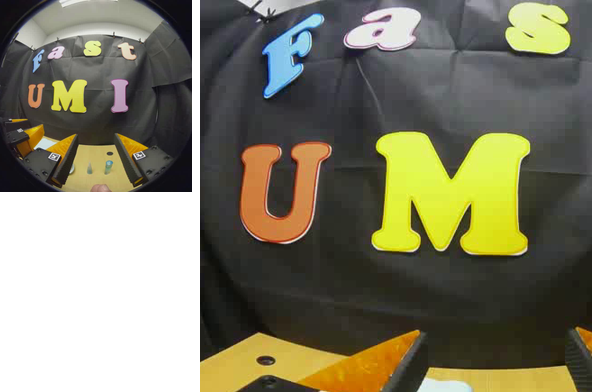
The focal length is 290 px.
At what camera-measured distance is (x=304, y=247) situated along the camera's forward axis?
64.0 centimetres

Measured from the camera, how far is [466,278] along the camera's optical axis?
518mm

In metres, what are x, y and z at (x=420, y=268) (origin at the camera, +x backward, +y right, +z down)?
(-0.547, 0.042, 0.162)

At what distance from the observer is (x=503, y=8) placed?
1.884 feet

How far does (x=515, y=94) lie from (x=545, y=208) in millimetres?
286

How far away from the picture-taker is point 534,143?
1.667 feet

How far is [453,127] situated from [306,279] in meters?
0.50

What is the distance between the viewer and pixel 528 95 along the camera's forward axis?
1.724 feet

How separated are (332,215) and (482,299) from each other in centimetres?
37.4

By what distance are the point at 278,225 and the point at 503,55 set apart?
69.1 cm

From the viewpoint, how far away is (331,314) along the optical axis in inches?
23.75

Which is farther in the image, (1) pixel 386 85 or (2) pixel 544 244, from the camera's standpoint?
(1) pixel 386 85

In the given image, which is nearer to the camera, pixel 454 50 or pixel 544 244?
pixel 544 244

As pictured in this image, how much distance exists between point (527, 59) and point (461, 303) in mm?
622

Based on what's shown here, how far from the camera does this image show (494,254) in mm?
505

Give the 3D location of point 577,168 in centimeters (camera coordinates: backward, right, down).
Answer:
(-47.4, 34.8, -6.6)

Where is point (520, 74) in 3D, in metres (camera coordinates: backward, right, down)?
(-0.537, 0.248, -0.314)

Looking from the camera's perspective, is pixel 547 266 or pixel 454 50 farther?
pixel 454 50

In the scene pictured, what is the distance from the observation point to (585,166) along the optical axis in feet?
1.54

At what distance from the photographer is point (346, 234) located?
608mm

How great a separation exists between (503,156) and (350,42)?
1.830 feet
